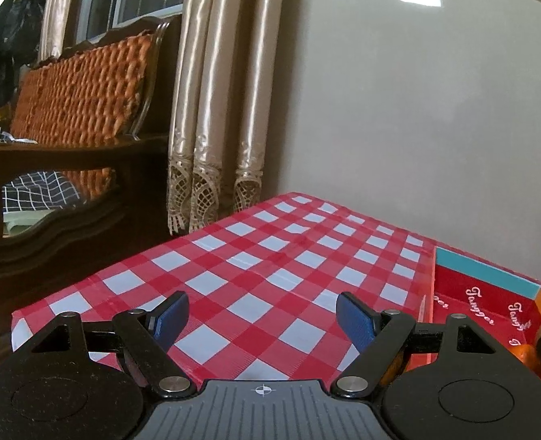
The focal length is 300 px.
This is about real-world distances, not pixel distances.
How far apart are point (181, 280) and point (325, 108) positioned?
1.535ft

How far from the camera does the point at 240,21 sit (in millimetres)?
522

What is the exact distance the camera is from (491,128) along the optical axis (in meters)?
0.427

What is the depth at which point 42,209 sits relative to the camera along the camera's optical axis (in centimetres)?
60.8

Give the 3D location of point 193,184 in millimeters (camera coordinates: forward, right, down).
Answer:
(618, -161, -74)

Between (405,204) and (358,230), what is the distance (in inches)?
5.93

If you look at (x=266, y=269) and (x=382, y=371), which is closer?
(x=382, y=371)

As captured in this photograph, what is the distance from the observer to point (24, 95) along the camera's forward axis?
4.017 feet

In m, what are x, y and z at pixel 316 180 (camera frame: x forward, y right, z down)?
(0.651, 0.100, -0.086)

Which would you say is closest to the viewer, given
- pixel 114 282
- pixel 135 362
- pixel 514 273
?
pixel 135 362

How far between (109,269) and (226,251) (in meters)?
0.142

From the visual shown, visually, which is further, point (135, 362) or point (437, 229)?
point (437, 229)

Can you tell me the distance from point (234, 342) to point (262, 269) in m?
0.117

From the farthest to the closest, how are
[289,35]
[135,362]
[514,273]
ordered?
[289,35] > [514,273] > [135,362]

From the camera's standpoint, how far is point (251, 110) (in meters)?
0.595

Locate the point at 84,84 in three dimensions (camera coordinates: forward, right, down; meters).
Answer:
(0.803, -0.616, -0.457)

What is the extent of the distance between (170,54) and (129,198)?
1.211 ft

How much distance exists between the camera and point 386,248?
43.7cm

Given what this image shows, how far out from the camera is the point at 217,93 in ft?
1.813

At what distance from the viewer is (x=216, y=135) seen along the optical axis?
0.585 meters

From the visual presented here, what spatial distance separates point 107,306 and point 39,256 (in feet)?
1.433

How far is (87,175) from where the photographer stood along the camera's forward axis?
728 millimetres

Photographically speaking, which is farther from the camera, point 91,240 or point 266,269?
point 91,240
